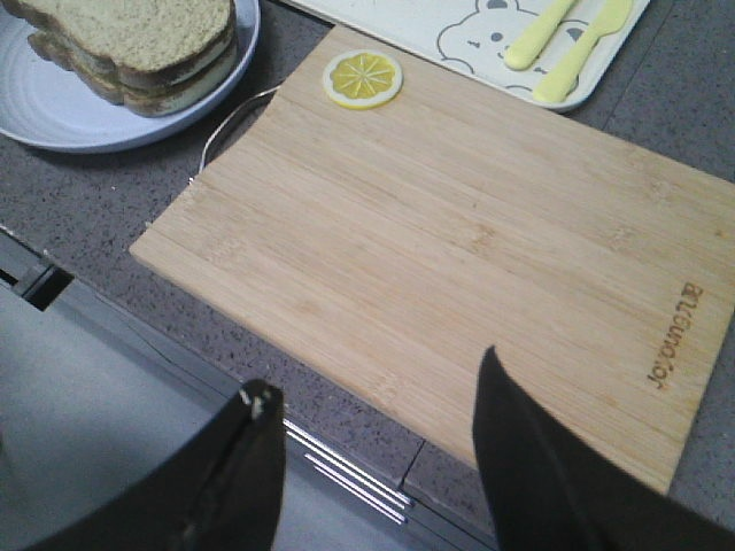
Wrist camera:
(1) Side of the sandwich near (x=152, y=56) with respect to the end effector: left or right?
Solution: left
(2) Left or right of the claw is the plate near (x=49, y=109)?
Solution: left
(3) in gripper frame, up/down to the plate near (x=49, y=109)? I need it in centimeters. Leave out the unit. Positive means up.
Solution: +2.7
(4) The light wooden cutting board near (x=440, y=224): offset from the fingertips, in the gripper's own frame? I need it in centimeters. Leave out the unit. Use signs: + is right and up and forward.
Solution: (+4.3, -3.2, +24.4)
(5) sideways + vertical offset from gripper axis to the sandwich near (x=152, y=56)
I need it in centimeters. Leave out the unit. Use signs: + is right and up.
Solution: (-15.0, +6.6)
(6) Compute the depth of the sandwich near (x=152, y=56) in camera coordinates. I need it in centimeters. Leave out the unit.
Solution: 38.8
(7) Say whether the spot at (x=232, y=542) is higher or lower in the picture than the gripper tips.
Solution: lower
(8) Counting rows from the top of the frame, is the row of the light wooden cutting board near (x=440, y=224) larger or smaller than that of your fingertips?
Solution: smaller
